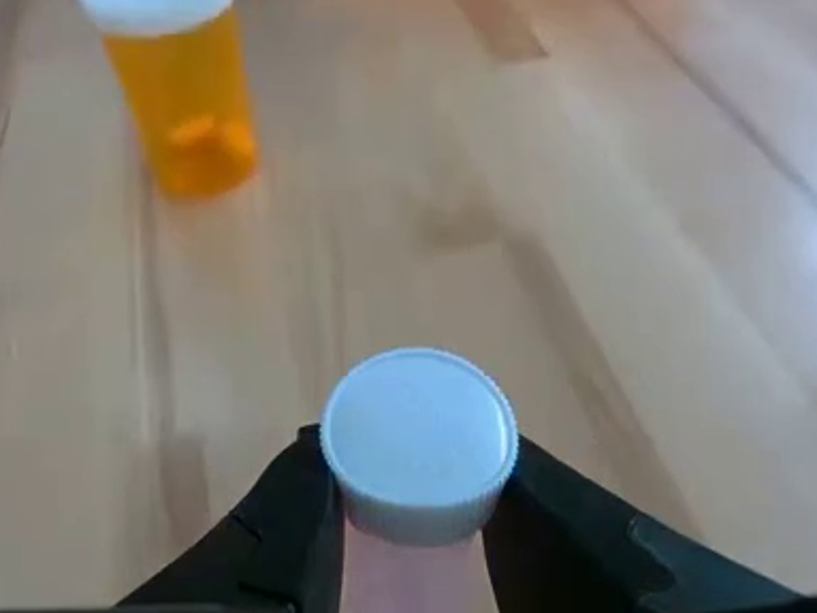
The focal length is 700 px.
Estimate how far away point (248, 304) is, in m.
0.204
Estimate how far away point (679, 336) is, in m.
0.188
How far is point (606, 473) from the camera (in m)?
0.164
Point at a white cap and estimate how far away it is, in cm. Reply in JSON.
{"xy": [419, 421], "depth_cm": 9.0}
